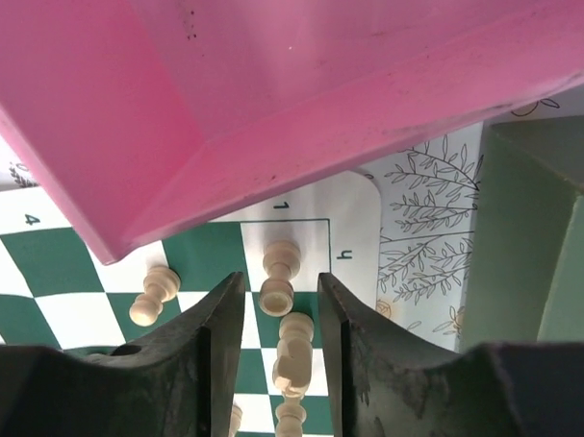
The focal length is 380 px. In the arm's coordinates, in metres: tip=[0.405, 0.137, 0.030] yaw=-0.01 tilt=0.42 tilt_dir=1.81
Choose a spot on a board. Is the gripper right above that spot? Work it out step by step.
Board: pixel (42, 290)
Where the gripper would land: (278, 283)
Offset right in the picture ~ -0.123 m
Offset up in the picture ~ -0.024 m
Picture right, in the arm's axes = (cos(yaw), sin(yaw)) = (cos(-0.01), sin(-0.01)) = (1.000, -0.010)
Picture up, in the arm's axes = (-sin(yaw), cos(yaw)) = (0.010, 1.000)
Move = offset right * picture right + offset up * picture up = -0.123 * (1.000, -0.010) + (-0.024) * (0.010, 1.000) = (-0.123, -0.023) m
New position = tip + move = (0.405, 0.137) + (-0.123, -0.023) = (0.282, 0.114) m
Length of the move = sqrt((-0.123)**2 + (-0.023)**2) = 0.125 m
Lined up (within 0.02 m)? 0.125 >= 0.02, so no
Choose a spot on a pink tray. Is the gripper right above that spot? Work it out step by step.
Pink tray: pixel (160, 115)
Where the gripper would land: (278, 283)
Offset right in the picture ~ -0.035 m
Offset up in the picture ~ 0.066 m
Picture right, in the arm's axes = (cos(yaw), sin(yaw)) = (cos(-0.01), sin(-0.01)) = (1.000, -0.010)
Picture up, in the arm's axes = (-sin(yaw), cos(yaw)) = (0.010, 1.000)
Move = offset right * picture right + offset up * picture up = -0.035 * (1.000, -0.010) + 0.066 * (0.010, 1.000) = (-0.034, 0.066) m
New position = tip + move = (0.405, 0.137) + (-0.034, 0.066) = (0.371, 0.203) m
Length of the move = sqrt((-0.034)**2 + 0.066**2) = 0.074 m
Lined up (within 0.02 m)? 0.074 >= 0.02, so no
